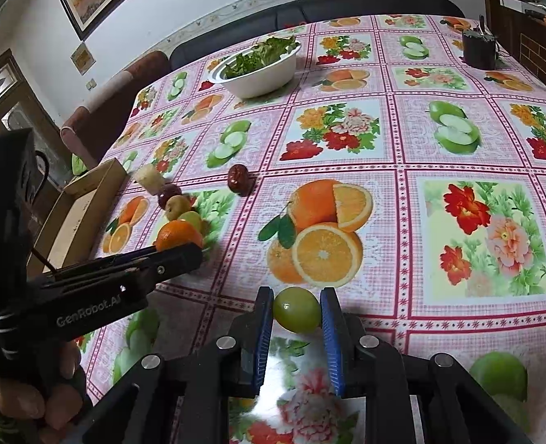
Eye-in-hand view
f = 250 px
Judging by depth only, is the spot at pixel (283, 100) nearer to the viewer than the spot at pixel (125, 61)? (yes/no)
yes
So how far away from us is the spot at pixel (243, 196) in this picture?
22.3 cm
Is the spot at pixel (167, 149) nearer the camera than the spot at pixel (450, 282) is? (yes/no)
no
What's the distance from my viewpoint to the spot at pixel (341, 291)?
13.9 cm
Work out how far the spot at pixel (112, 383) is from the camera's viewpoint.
14.8 cm
